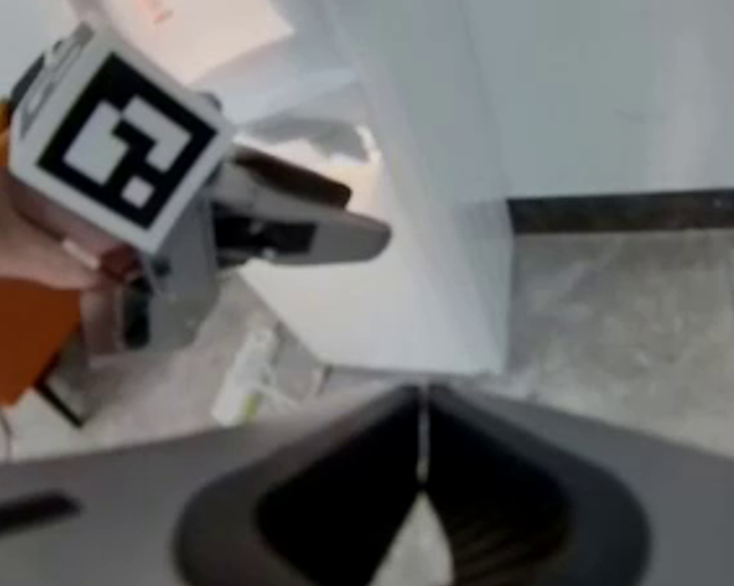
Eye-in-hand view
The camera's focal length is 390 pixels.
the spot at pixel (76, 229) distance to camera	15.5cm.
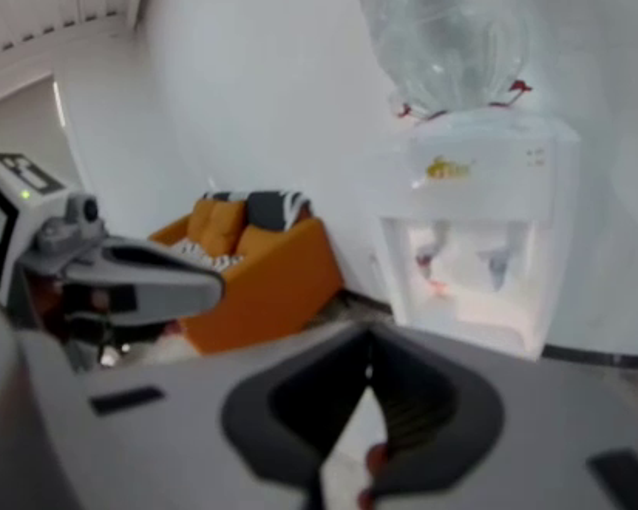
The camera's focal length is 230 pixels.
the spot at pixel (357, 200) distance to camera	79.1cm.
